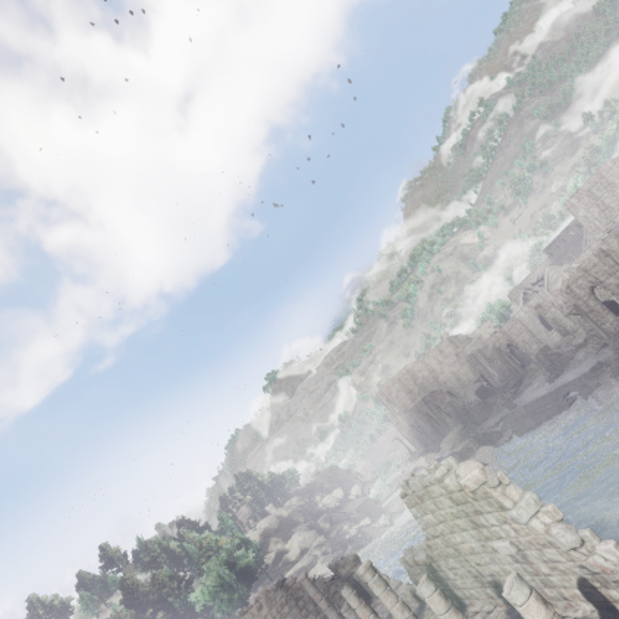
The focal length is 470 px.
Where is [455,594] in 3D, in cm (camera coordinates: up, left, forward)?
(-1037, -529, 1546)

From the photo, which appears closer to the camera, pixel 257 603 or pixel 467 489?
pixel 467 489

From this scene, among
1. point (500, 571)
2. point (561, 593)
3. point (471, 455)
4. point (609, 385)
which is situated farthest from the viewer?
point (471, 455)

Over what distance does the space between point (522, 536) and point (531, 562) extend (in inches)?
38.9

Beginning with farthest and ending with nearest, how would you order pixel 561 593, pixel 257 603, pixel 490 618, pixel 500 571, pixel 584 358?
pixel 584 358 → pixel 257 603 → pixel 490 618 → pixel 500 571 → pixel 561 593

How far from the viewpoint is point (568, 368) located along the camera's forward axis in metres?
41.9

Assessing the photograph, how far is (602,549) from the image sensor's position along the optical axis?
9.59m

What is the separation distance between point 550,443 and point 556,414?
5057 mm

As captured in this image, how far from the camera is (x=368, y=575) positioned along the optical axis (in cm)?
1338

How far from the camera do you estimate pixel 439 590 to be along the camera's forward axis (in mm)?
10412

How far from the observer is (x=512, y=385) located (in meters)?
58.5

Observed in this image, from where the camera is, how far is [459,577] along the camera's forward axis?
572 inches

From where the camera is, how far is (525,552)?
1106cm

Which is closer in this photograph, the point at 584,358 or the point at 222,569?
the point at 584,358

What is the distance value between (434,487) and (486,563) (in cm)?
292

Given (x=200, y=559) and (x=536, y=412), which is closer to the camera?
(x=536, y=412)

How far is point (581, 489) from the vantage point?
80.7ft

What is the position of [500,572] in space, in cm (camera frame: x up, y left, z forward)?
(-770, -558, 1245)

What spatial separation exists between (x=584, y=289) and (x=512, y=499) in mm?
34410

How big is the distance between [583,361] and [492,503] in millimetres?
34908

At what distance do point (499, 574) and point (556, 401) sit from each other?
104 feet

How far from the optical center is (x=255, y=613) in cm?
2296

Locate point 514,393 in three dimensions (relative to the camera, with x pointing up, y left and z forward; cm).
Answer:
(-1056, -2488, 5465)
